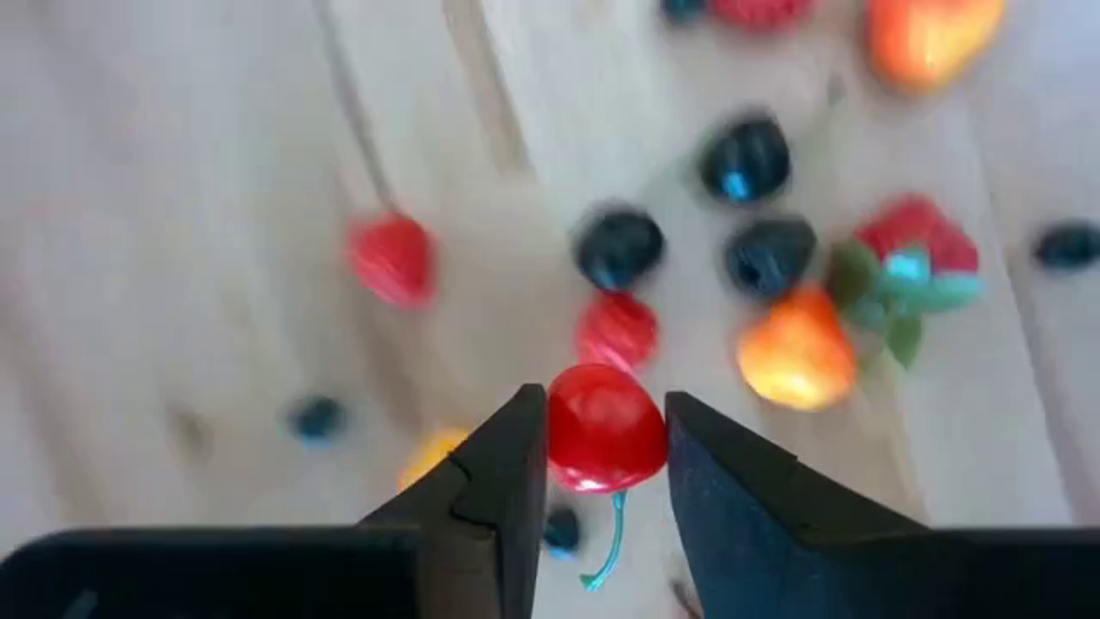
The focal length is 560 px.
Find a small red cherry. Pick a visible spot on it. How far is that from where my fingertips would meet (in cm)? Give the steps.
Where the fingertips would meet: at (606, 412), depth ≈ 11.0 cm
Small red cherry: at (605, 427), depth ≈ 10.2 cm
Ahead = object depth − fingertip depth = 10.2 − 11.0 = -0.8 cm
Right of the fingertips ≈ -0.1 cm
Down from the fingertips ≈ 0.2 cm
Straight-line distance = √(ahead² + right² + down²) = √((-0.8)² + (-0.1)² + 0.2²) = 0.8 cm
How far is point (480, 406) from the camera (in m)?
0.172
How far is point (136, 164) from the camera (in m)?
0.165
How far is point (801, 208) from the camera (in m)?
0.168
